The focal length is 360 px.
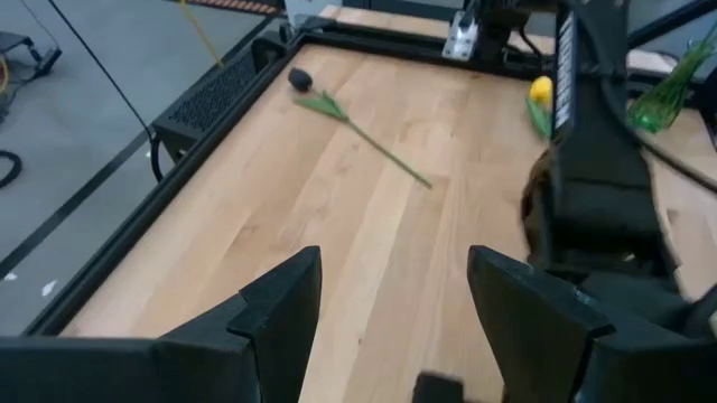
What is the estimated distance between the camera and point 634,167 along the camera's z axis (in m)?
0.247

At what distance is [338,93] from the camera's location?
646mm

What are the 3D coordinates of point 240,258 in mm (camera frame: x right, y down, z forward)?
(-147, 64, 439)

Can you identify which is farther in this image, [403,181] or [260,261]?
[403,181]

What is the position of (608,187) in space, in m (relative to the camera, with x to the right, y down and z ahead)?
(0.166, -0.012, 0.241)

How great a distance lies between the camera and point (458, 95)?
642 millimetres

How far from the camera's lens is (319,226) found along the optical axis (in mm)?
468

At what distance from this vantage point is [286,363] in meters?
0.074

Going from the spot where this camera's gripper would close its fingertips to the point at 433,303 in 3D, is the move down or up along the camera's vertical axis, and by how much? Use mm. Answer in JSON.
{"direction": "down", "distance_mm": 91}

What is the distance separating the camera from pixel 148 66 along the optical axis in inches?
95.23

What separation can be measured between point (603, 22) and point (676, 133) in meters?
0.446

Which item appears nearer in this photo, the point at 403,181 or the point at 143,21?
the point at 403,181

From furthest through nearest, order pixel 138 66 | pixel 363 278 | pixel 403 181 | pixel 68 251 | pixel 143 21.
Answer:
pixel 143 21, pixel 138 66, pixel 68 251, pixel 403 181, pixel 363 278

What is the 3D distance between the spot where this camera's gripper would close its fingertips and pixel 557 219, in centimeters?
17.4

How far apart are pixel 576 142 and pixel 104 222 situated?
192.1 centimetres

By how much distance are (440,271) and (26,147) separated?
2481 millimetres

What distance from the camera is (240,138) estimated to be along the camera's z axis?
57.2 cm

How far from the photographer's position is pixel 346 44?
0.735 meters

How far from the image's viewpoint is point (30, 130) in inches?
80.25

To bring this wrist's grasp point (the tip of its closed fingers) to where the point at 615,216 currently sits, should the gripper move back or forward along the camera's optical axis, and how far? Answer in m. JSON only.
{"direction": "forward", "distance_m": 0.123}

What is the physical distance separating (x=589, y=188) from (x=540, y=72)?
0.510 metres

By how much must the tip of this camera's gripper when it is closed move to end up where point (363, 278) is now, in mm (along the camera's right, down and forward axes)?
(-8, 66, 313)

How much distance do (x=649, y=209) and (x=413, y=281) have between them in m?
0.240

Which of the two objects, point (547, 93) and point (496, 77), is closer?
point (547, 93)

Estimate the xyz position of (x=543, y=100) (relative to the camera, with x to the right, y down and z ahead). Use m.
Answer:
(0.308, -0.178, 0.610)

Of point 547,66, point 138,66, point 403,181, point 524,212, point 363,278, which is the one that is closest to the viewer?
point 524,212

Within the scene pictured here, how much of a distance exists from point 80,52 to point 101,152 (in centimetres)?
119.6
